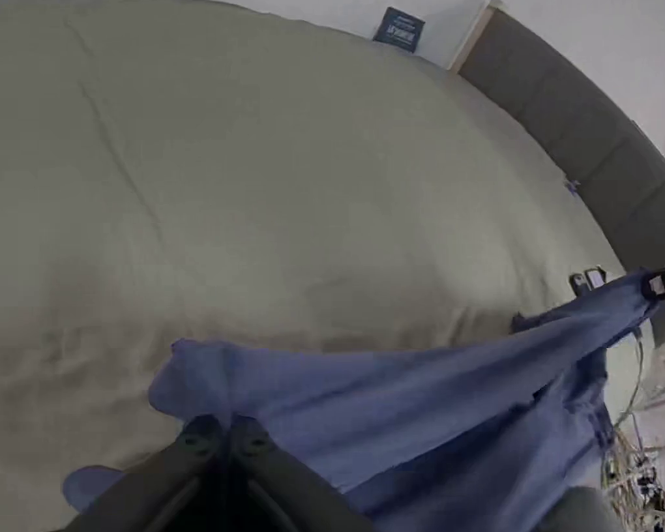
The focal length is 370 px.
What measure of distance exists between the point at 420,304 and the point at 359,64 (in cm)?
64.9

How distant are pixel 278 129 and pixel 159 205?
0.725 feet

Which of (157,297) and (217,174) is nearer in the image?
(157,297)

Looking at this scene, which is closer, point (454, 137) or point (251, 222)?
point (251, 222)

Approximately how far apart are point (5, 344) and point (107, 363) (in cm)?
7.7

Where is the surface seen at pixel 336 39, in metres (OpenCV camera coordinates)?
(0.042, -0.595, 0.875)

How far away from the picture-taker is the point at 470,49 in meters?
1.18

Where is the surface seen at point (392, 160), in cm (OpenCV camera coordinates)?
(9.5, -15.7, 55.1)

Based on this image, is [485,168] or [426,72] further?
[426,72]

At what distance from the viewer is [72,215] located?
25.3 cm

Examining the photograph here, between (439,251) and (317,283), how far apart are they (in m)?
0.20

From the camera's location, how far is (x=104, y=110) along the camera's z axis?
0.34m

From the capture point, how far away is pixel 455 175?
0.63 m

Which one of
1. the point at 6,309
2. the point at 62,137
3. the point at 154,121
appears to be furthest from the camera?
the point at 154,121

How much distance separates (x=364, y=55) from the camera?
34.03 inches

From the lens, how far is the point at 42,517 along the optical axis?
138mm

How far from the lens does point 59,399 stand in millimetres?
181

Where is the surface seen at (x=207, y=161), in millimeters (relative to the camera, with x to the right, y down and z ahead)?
(-128, -112, 366)

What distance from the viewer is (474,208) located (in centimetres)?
59.7

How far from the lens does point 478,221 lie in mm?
576

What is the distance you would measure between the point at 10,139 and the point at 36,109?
6.2 centimetres

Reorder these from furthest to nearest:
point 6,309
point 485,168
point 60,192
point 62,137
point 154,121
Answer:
point 485,168 → point 154,121 → point 62,137 → point 60,192 → point 6,309

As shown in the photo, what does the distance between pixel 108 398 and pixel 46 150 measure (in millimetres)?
256
